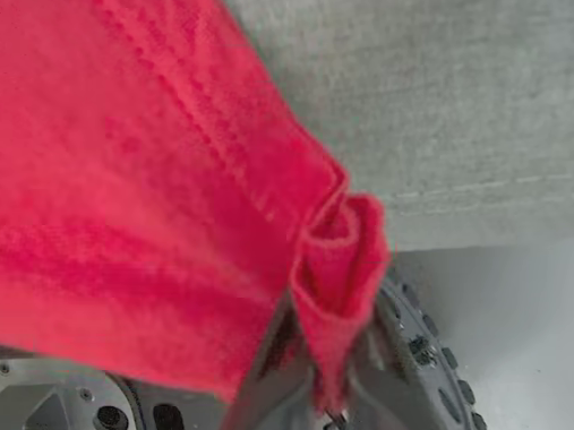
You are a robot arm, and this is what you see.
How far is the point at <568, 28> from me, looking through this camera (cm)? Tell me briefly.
The depth of the point at <568, 28> is 9.0cm.
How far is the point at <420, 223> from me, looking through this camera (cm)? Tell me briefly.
In this image, the depth of the point at <420, 223> is roughly 11.3cm.
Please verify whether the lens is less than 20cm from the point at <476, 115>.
yep
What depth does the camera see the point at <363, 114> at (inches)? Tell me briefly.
From where the picture was taken, the point at <363, 114> is about 4.0in away.
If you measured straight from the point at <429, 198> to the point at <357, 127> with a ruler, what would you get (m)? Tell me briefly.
A string stretched from the point at <429, 198> to the point at <357, 127> would measure 0.020m.
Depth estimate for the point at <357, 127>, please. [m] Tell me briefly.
The point at <357, 127> sits 0.104m from the camera.
